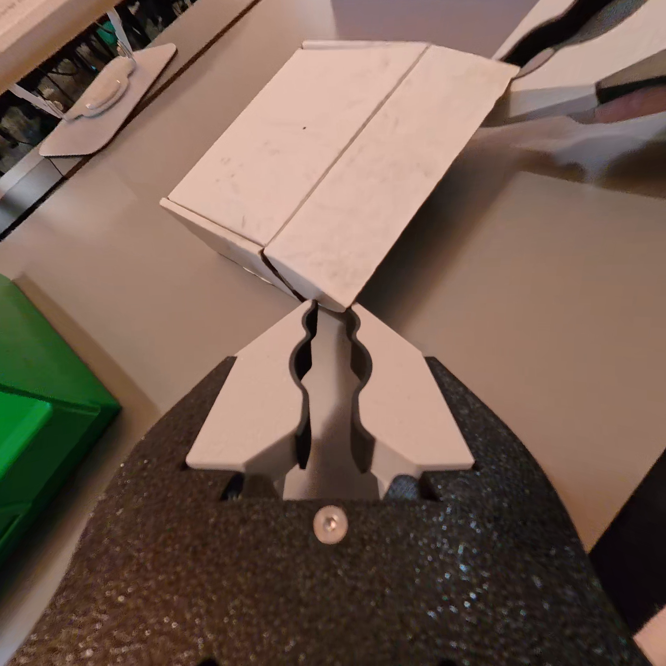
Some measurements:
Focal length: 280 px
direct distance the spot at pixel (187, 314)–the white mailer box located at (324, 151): 15 cm
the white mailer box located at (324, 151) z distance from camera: 15 cm
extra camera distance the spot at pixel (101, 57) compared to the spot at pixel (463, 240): 239 cm
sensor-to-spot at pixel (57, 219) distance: 33 cm
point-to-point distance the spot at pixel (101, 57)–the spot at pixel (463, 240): 408 cm
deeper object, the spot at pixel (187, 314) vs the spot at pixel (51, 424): the spot at pixel (187, 314)
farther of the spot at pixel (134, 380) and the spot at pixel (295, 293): the spot at pixel (134, 380)
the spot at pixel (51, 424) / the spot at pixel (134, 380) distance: 6 cm
